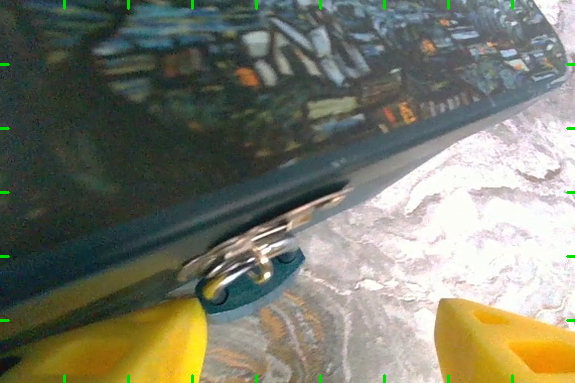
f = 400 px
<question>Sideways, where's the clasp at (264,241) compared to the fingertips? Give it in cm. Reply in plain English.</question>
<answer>That's 1.1 cm to the left.</answer>
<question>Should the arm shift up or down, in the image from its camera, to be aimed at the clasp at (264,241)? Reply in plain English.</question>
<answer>Go up.</answer>
